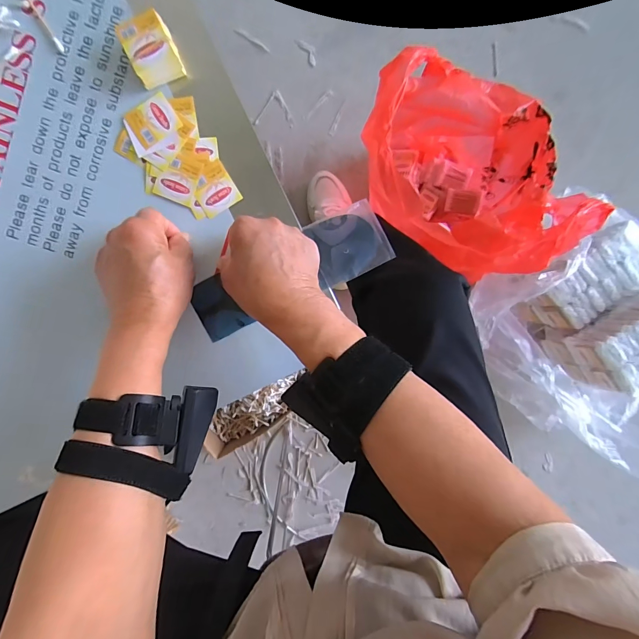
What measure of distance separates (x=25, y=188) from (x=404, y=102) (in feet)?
1.760

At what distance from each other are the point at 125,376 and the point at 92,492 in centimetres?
7.6

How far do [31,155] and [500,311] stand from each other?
678 millimetres

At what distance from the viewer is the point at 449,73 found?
542 mm

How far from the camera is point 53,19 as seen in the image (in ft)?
1.071

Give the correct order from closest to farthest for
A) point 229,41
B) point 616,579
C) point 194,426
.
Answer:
point 616,579
point 194,426
point 229,41

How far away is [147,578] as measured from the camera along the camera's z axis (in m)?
0.225

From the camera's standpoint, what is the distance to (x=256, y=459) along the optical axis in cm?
83.3

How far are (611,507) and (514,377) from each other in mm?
515

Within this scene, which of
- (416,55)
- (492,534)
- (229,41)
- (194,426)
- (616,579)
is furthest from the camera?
(229,41)

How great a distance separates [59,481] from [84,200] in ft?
0.853

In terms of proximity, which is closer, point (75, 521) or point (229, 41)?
point (75, 521)

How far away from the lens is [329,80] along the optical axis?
773 mm

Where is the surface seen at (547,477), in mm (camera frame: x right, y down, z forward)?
(551, 382, 842)

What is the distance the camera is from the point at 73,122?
0.336 metres

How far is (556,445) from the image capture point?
831mm

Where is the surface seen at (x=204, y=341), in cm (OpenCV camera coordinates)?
(-11.7, 2.2, 35.7)

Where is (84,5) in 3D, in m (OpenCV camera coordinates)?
(-0.219, -0.293, 0.326)

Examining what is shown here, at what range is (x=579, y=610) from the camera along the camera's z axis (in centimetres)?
14.4

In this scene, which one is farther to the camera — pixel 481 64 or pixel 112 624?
pixel 481 64

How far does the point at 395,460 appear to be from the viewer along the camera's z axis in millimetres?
227

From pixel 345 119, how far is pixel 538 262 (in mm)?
516

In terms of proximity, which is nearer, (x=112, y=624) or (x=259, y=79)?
(x=112, y=624)
